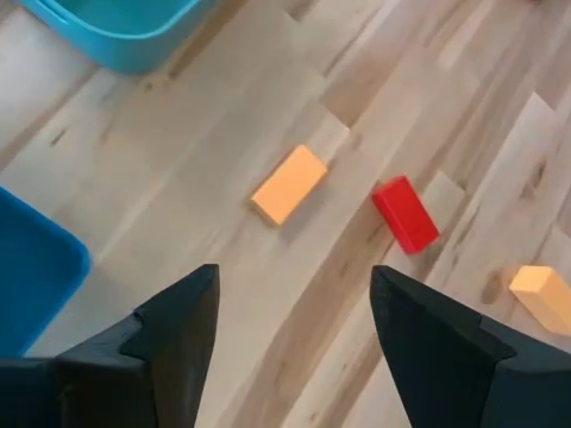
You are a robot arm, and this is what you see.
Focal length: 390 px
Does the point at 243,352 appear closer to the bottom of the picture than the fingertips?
Yes.

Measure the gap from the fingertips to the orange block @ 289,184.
It's 0.19 m.

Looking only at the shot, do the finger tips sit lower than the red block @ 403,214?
Yes.

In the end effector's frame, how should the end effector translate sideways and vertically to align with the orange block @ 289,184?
It's 0.01 m right and 0.02 m down in the gripper's frame.

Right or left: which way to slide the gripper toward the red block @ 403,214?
Going by the photo, right.

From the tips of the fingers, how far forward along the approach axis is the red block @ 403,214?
Around 0.20 m forward.

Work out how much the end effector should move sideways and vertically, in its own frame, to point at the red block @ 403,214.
To line the gripper up with the red block @ 403,214 in its own frame, it should move 0.10 m right and 0.05 m down.

